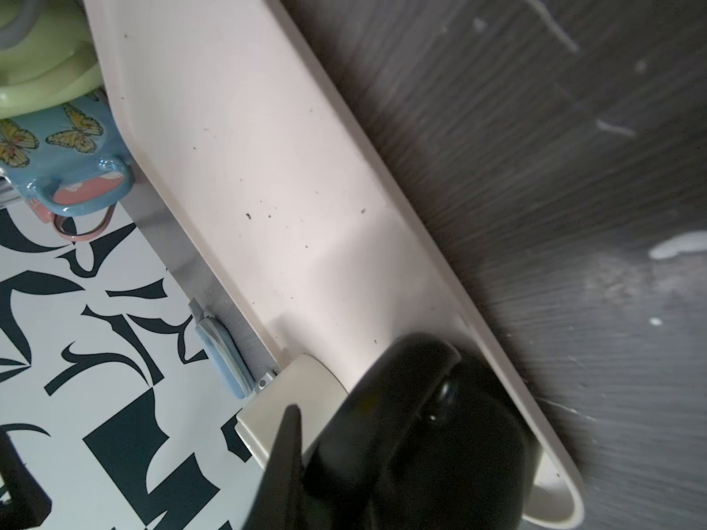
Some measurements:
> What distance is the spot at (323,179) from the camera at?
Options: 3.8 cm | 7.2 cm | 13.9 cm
13.9 cm
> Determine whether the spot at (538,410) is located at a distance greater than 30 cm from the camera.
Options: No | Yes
No
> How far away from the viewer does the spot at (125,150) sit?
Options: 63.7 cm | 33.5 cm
33.5 cm
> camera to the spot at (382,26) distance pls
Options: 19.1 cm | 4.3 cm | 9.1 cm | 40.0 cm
9.1 cm
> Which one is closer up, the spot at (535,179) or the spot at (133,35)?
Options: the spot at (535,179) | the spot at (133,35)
the spot at (535,179)
